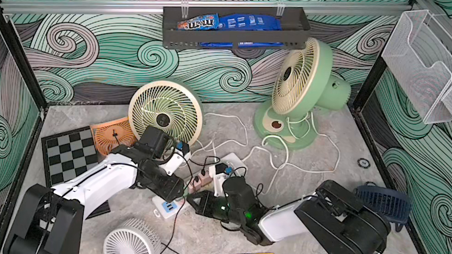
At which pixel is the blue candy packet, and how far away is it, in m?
(235, 21), 0.932 m
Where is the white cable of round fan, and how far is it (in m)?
(213, 145), 1.098 m
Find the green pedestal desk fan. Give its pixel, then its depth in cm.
(304, 87), 88.0 cm
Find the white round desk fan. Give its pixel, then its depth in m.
(130, 251), 0.787 m
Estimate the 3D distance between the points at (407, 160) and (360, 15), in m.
0.461
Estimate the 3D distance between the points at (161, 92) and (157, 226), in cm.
38.5
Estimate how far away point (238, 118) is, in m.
1.181
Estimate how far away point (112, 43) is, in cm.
108.4
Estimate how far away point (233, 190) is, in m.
0.763
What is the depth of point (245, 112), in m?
1.218
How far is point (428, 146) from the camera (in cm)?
93.1
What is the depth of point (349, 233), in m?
0.517
